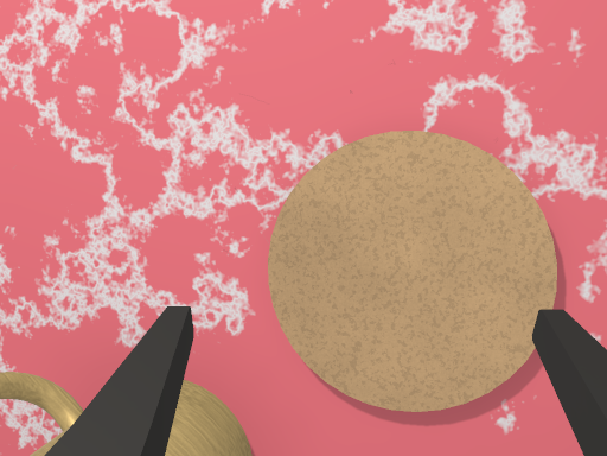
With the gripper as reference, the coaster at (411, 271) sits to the right.
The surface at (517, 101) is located 12.6 centimetres from the end effector's fingertips.
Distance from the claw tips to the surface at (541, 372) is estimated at 12.8 centimetres.
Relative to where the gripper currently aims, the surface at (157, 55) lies 7.1 centimetres left and 1.3 centimetres up.
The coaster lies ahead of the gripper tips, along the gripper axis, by 8.8 centimetres.
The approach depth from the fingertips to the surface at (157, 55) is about 14.5 centimetres.
